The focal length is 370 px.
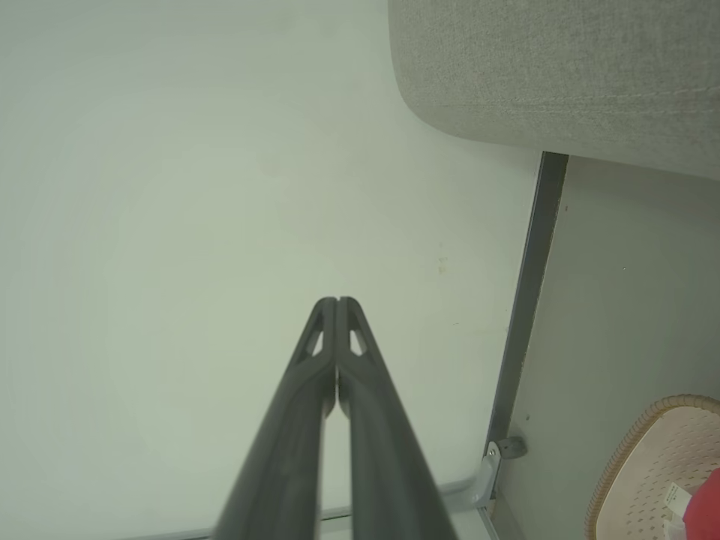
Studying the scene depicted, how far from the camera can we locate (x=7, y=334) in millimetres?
590

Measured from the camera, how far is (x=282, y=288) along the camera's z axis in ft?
2.151

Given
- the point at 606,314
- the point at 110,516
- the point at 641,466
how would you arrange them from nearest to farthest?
the point at 641,466 → the point at 606,314 → the point at 110,516

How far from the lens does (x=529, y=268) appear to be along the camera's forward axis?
2.372 feet

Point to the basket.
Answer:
[667, 465]

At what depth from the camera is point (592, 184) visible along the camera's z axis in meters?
0.607

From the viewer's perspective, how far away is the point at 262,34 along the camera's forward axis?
51.0 cm

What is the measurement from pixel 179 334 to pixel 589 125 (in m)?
0.670

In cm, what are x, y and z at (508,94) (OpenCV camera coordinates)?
(9.9, -11.7, 25.3)

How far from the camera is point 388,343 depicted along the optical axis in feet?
2.426

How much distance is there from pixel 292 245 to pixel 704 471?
0.645 metres

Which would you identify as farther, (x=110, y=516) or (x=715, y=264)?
(x=110, y=516)

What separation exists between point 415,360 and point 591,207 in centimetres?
42.5

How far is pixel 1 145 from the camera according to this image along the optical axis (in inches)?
19.52

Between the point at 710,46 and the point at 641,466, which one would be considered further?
the point at 641,466

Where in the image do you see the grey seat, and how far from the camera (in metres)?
(622,82), 0.167 metres

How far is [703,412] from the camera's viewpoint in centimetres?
36.0

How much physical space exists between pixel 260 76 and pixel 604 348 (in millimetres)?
678

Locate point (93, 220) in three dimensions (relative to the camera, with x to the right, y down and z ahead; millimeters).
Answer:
(-410, -77, 556)
